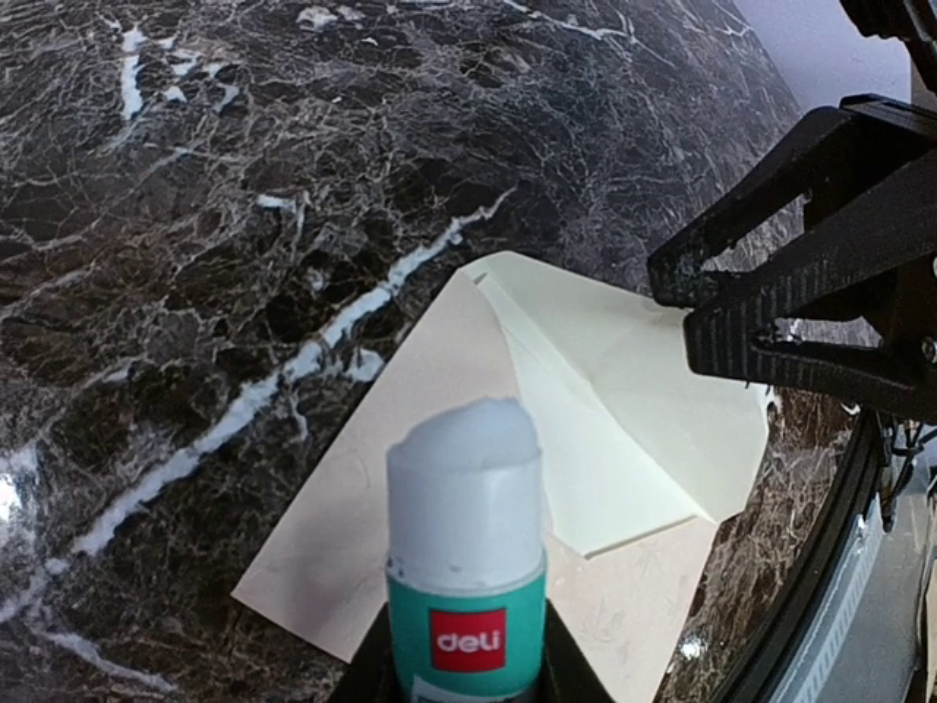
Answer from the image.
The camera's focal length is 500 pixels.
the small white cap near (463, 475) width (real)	2.0 centimeters
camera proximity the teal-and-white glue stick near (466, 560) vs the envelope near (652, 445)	The teal-and-white glue stick
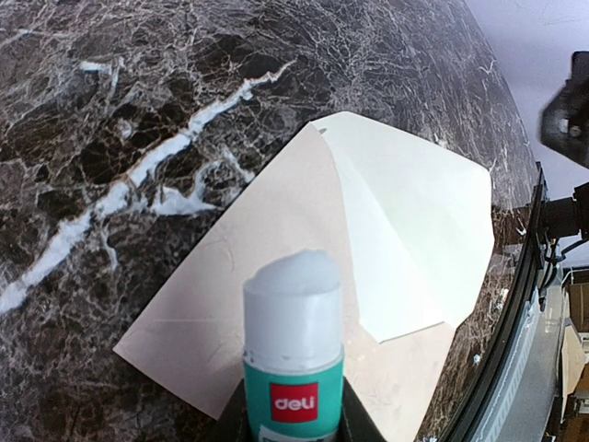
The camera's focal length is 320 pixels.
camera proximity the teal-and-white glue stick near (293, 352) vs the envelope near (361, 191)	The teal-and-white glue stick
